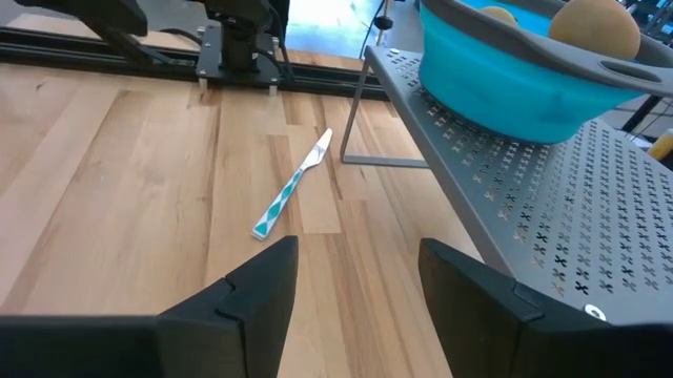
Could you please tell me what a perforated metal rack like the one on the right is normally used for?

It is normally used for holding or storing things, such as dishes, above a surface.

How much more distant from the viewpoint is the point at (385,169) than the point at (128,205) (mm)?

133 millimetres

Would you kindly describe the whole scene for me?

A wooden work surface fills much of the view, with a knife with a patterned handle lying near the middle and two dark gripper fingers in the foreground. On the right, a grey perforated metal rack holds a blue container with a grey rim and rounded tan items in it. Dark mechanical equipment and cables can be seen along the far edge of the table.

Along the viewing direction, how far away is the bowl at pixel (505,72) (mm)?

211 millimetres

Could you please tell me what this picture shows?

It shows a wooden tabletop seen from above a black gripper, with a table knife lying on it and a metal rack holding a blue container on the right.

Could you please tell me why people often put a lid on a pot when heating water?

A lid keeps the heat in, so the water boils faster.

